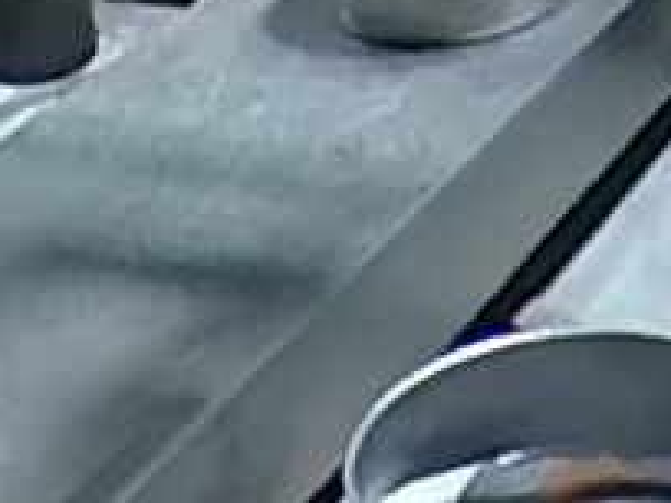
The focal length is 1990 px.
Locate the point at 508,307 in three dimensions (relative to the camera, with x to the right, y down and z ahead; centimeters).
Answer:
(8.8, 2.9, 102.0)

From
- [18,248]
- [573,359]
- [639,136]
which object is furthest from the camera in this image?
[639,136]

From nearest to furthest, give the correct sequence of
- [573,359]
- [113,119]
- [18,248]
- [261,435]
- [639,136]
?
[573,359] → [261,435] → [18,248] → [113,119] → [639,136]

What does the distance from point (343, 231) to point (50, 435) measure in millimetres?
179

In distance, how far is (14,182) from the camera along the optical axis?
957mm

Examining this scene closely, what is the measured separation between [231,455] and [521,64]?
330 millimetres

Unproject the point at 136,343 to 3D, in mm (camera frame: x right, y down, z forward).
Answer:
(-81, 37, 812)

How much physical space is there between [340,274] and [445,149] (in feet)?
0.394

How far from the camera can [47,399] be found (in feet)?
2.567

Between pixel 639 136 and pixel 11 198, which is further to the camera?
pixel 639 136

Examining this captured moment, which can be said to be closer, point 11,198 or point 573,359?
point 573,359

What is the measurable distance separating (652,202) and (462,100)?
0.173 m

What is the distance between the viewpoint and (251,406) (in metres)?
0.801

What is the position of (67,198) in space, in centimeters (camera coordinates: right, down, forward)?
(-12.6, -2.5, 94.5)

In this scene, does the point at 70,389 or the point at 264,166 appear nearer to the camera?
the point at 70,389

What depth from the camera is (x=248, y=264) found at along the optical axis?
85.9 centimetres

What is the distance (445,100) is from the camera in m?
1.005

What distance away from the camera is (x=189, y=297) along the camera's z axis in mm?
838

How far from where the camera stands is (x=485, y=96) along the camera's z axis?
1012mm

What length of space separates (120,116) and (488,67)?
190 millimetres

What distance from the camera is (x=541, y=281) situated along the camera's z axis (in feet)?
3.321

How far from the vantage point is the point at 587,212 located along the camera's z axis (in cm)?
111.2

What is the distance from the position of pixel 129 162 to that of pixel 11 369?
0.686 feet
